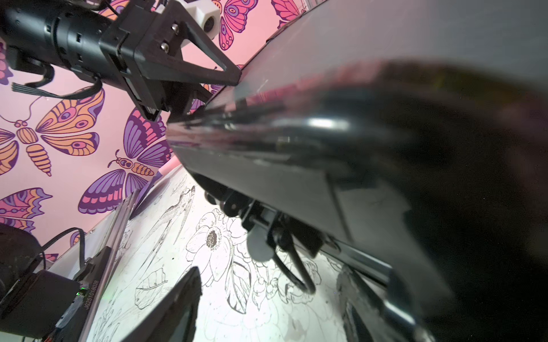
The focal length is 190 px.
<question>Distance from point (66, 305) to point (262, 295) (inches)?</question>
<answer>12.2</answer>
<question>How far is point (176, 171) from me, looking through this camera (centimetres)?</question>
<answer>46.0</answer>
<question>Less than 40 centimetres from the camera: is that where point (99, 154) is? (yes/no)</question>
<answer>No.</answer>
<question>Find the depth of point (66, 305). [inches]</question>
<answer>10.4</answer>
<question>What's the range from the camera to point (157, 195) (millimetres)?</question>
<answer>418</answer>
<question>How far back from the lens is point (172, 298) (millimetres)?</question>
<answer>73</answer>
